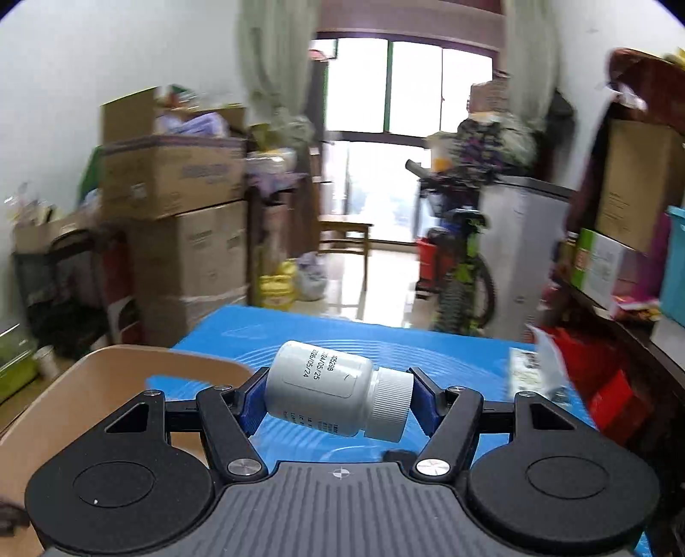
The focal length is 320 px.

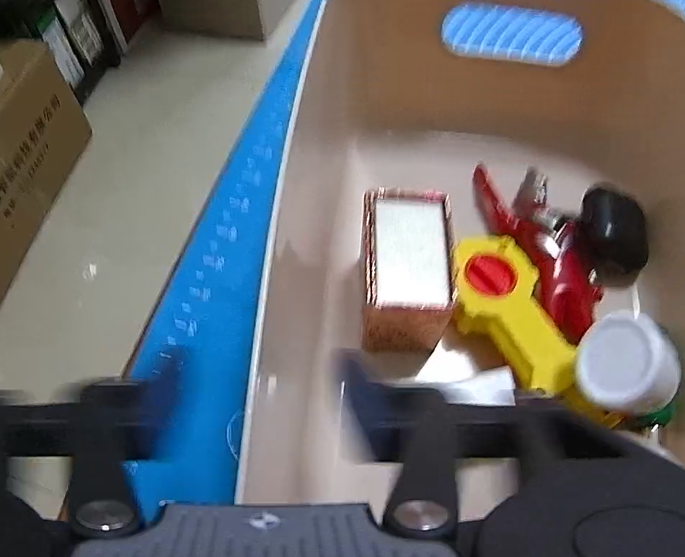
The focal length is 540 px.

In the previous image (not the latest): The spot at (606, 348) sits 0.8 m from the camera.
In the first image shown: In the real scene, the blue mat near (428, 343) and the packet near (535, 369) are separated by 0.2 m, point to point.
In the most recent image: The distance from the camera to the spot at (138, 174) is 0.9 m.
